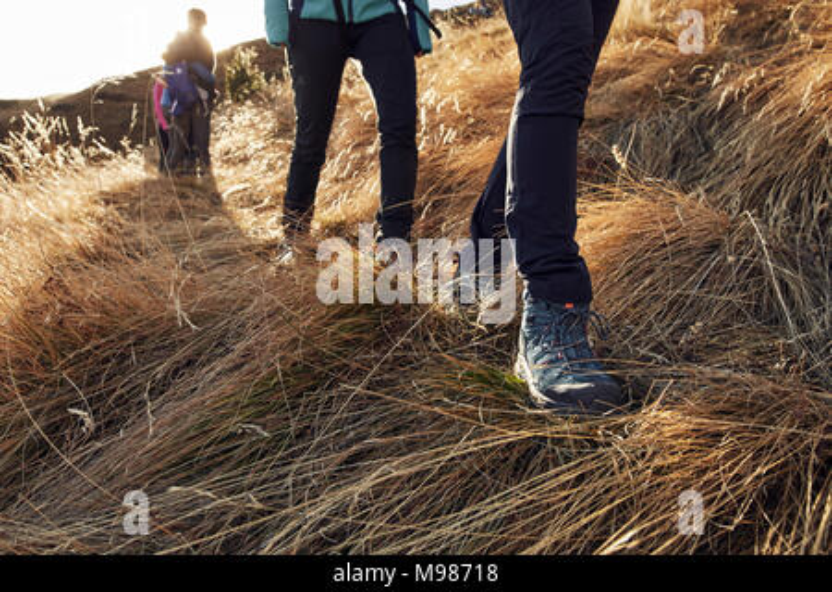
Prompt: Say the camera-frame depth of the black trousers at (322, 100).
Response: 3.48 m

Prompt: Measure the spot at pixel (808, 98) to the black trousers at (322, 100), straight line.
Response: 2.02 m

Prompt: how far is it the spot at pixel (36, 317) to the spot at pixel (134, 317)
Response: 0.34 m

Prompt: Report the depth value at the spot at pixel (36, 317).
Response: 2.75 m

